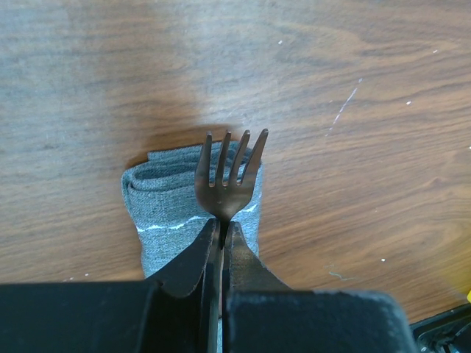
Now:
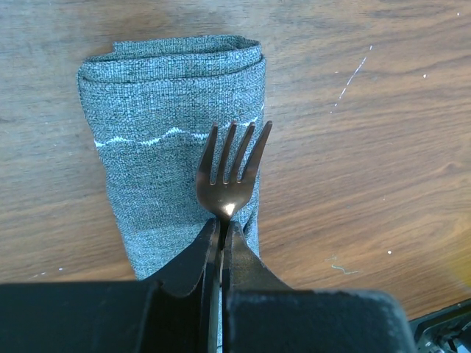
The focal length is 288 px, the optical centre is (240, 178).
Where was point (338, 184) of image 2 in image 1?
[333, 198]
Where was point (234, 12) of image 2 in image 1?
[243, 55]
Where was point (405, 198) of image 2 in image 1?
[396, 209]
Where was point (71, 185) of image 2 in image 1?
[100, 200]
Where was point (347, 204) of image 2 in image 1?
[342, 215]
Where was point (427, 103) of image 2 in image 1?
[412, 125]
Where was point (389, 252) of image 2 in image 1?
[383, 260]
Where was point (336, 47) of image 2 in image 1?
[330, 80]
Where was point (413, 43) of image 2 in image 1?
[397, 76]
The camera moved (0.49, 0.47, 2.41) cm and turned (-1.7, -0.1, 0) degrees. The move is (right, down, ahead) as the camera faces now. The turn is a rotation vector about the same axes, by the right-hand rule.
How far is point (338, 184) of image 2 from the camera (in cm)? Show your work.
Same point in image 1: (333, 198)
Lens distortion: small
With the camera's turn undone = (333, 198) rotated by (1.7, 0.1, 0) degrees = (333, 189)
Shift in x = 333 − 338 = -5 px, too small to triangulate
Depth ≈ 21.7 cm
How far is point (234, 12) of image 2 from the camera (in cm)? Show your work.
Same point in image 1: (243, 55)
Lens distortion: small
With the camera's turn undone = (243, 55) rotated by (1.7, 0.1, 0) degrees = (244, 45)
Shift in y = 45 − 12 = 33 px
Pixels from centre = 45 − 178 = -133 px
Depth = (focal length × move down − pixels from centre × move ahead) / shift = (288 × 0.47 − (-133) × 2.41) / 33 = (135.36 − (-320.53)) / 33 = 455.89 / 33 = 13.8 cm
